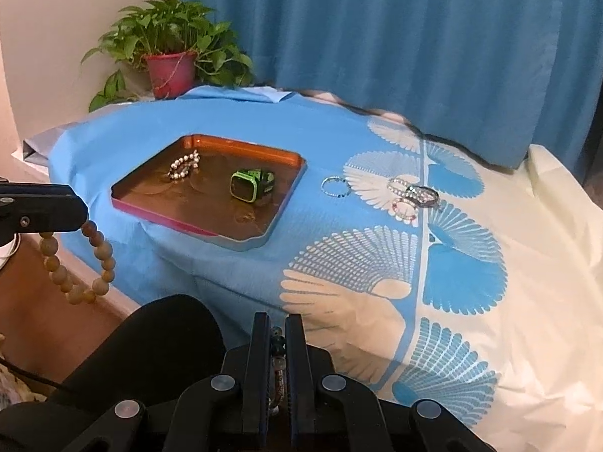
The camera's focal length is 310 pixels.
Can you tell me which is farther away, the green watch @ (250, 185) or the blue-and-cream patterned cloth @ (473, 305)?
green watch

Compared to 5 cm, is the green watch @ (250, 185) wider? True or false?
true

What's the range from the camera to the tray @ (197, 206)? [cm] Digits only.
42.5

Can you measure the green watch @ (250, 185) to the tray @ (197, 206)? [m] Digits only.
0.080

